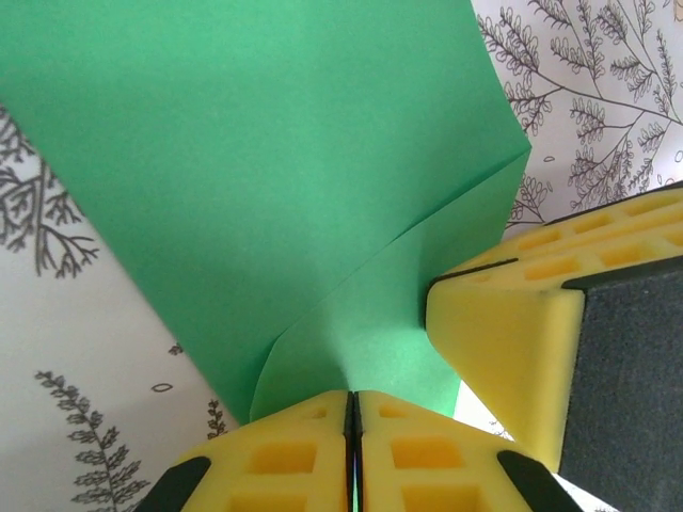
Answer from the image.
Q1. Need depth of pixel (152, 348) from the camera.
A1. Approx. 7.3 cm.

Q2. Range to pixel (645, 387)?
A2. Approx. 6.5 cm.

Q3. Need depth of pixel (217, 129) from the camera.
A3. Approx. 7.4 cm.

